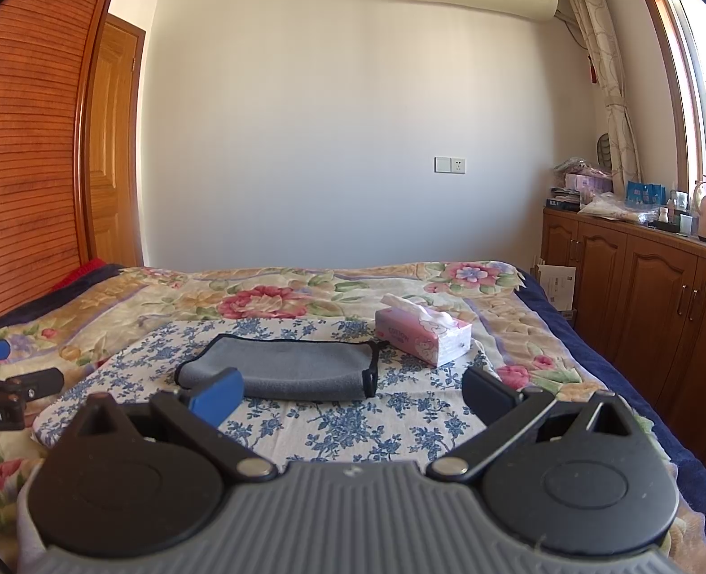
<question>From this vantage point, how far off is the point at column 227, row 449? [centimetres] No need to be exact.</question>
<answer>6 centimetres, roughly.</answer>
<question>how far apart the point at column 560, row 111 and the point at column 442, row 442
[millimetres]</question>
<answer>2041 millimetres</answer>
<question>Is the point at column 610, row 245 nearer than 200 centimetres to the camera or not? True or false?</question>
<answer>True</answer>
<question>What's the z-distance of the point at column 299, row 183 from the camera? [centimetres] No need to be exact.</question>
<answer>Depth: 176 centimetres.</answer>
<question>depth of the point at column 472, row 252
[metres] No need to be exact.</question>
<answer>Close to 1.80 metres.</answer>
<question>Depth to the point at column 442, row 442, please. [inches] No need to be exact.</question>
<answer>Close to 13 inches.</answer>
